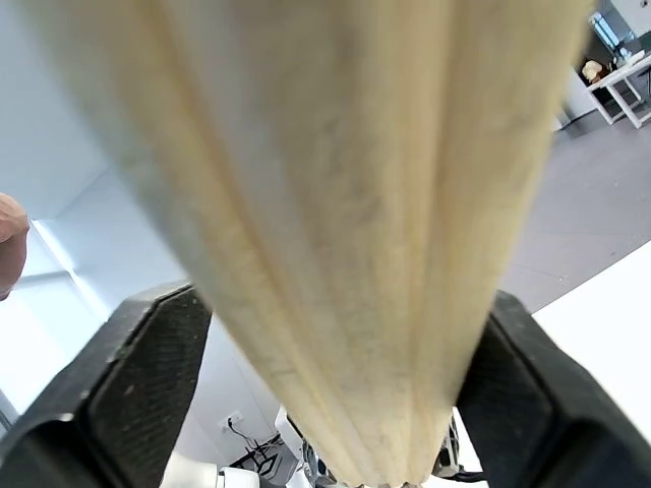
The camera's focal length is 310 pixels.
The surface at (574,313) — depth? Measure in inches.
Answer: 22.0 in from the camera.
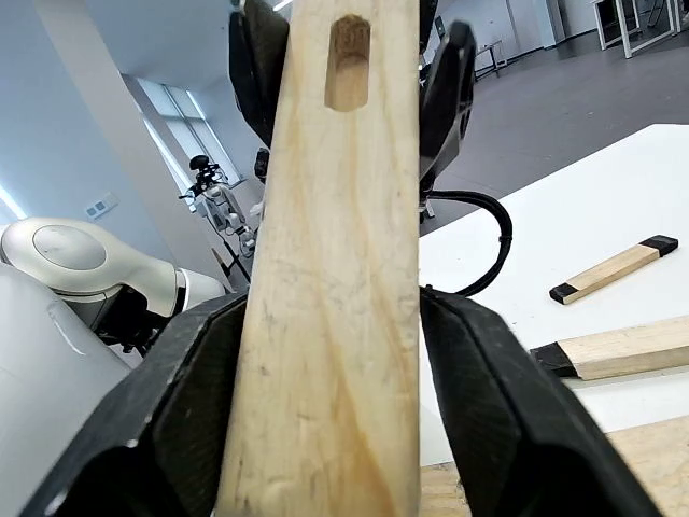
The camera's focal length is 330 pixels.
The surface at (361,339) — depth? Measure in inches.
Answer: 2.9 in from the camera.
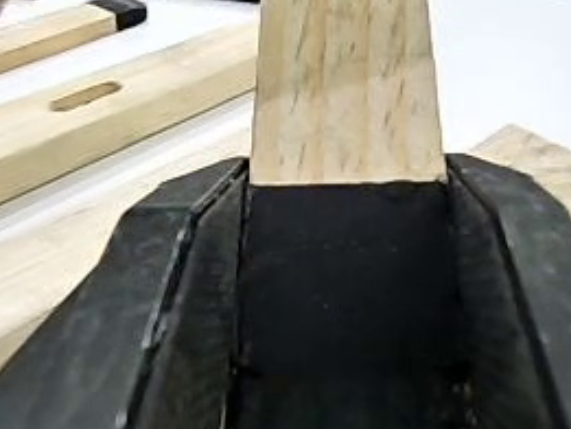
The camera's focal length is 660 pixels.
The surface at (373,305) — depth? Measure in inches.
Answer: 3.4 in from the camera.
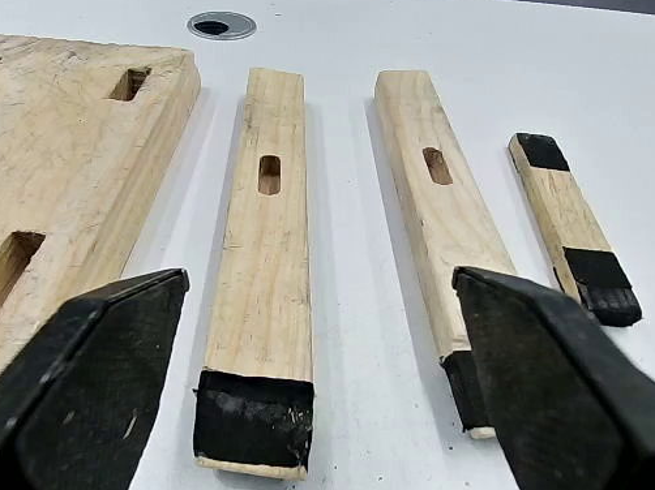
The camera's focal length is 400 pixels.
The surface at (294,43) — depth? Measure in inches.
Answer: 13.4 in from the camera.
